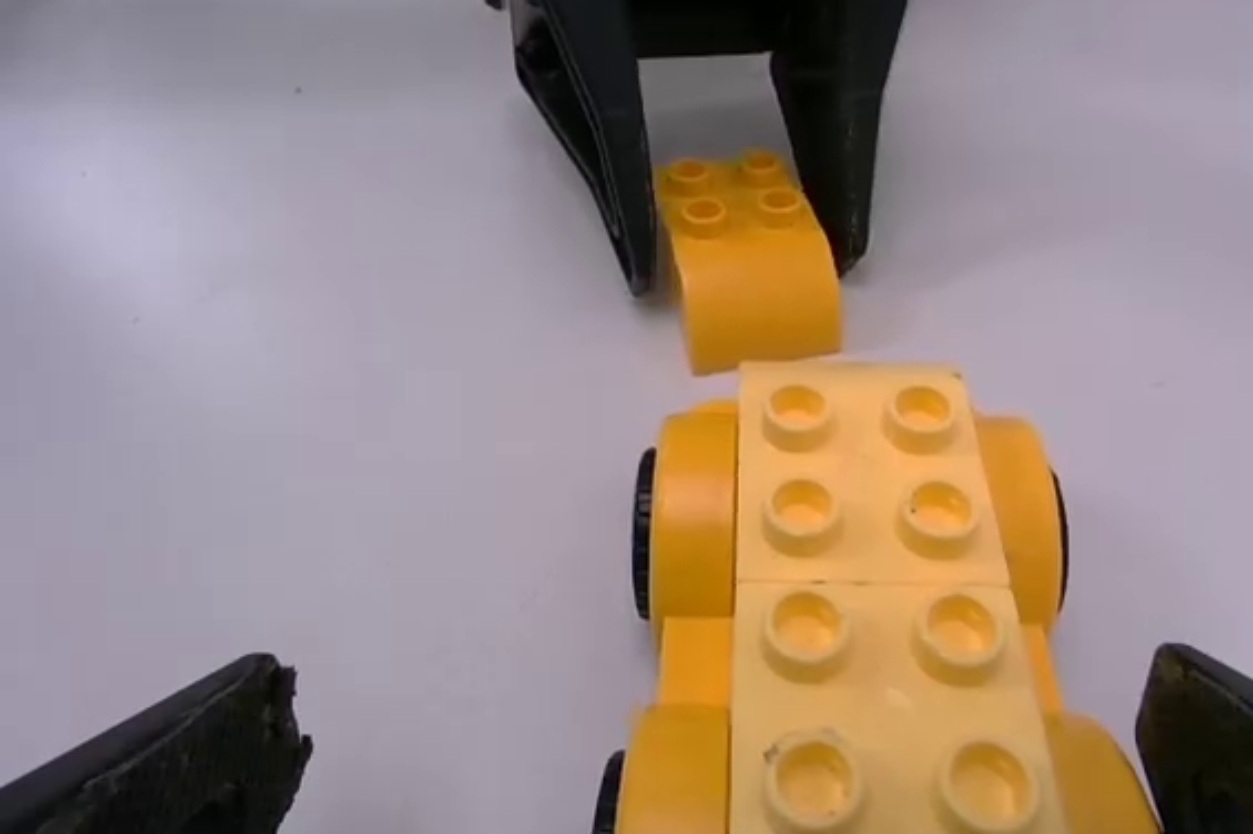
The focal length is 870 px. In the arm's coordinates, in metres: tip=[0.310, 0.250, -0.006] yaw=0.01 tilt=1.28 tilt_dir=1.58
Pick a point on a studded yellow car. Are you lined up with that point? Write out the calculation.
Studded yellow car: pixel (877, 715)
Going straight down, the gripper lands at: (718, 699)
Gap right in the image ~ 0.016 m
Gap up in the image ~ -0.005 m
Image right, in the arm's axes = (cos(yaw), sin(yaw)) = (cos(0.01), sin(0.01)) = (1.000, 0.010)
Image up, in the arm's axes = (-sin(yaw), cos(yaw)) = (-0.010, 1.000)
Move = gap right * image right + gap up * image up = 0.016 * (1.000, 0.010) + (-0.005) * (-0.010, 1.000) = (0.016, -0.005) m
New position = tip + move = (0.310, 0.250) + (0.016, -0.005) = (0.326, 0.245) m
Distance to move = sqrt(0.016**2 + (-0.005)**2) = 0.017 m
Lined up (within 0.02 m)? 0.017 < 0.02, so yes
